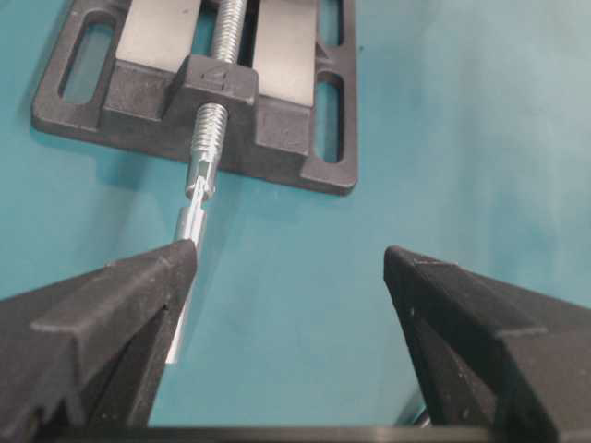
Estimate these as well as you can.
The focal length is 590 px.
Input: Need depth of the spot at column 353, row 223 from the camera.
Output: 29.9 centimetres
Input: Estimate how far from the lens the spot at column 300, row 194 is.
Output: 29.9 centimetres
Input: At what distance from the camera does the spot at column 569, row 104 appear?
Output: 41.1 centimetres
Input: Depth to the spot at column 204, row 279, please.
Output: 25.9 centimetres
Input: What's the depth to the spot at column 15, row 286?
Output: 23.2 centimetres
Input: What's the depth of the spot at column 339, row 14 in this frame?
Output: 38.4 centimetres
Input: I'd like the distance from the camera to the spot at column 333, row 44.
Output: 36.7 centimetres
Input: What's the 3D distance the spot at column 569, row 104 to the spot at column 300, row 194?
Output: 23.3 centimetres
